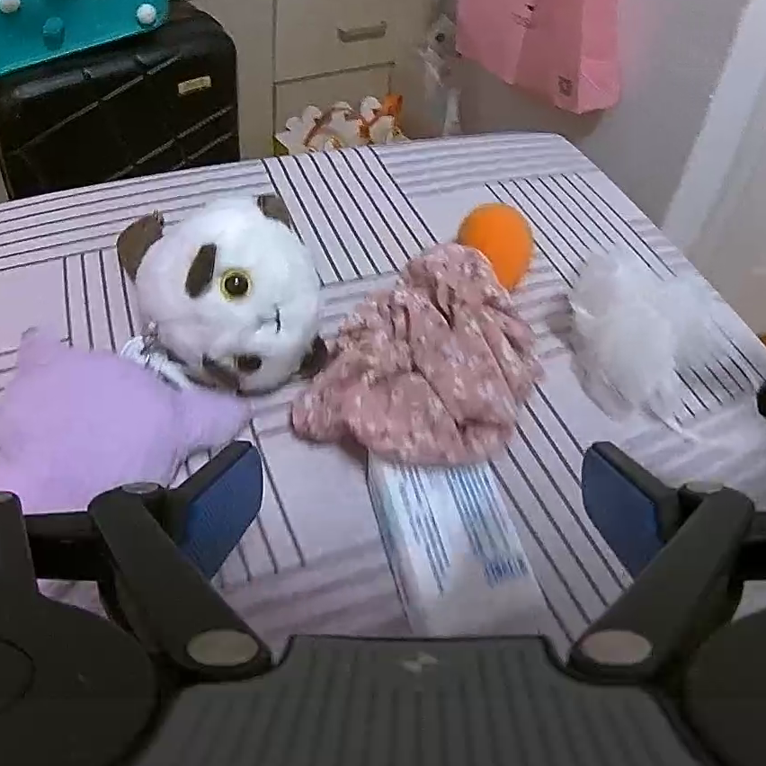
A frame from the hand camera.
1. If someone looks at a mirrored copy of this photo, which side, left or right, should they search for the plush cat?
Right.
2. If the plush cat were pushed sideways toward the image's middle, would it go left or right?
Right.
